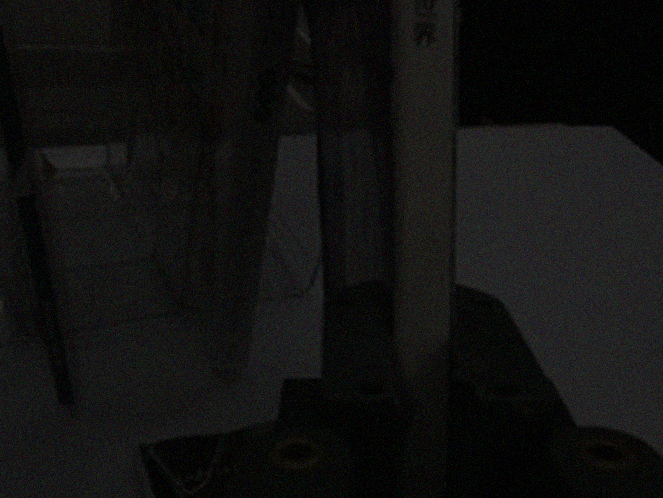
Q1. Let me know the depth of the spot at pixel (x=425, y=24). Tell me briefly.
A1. It's about 9 cm away.

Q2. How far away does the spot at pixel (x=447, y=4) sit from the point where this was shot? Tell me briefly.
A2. Roughly 9 cm from the viewpoint.

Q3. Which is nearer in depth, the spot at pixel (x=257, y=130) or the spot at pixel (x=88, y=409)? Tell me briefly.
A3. the spot at pixel (x=257, y=130)

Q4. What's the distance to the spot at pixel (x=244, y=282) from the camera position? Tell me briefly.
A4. Maybe 32 cm.

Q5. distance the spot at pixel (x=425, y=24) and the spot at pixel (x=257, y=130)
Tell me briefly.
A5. Close to 18 cm.

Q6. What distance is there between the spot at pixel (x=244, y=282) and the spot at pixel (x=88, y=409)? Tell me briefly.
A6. Around 9 cm.

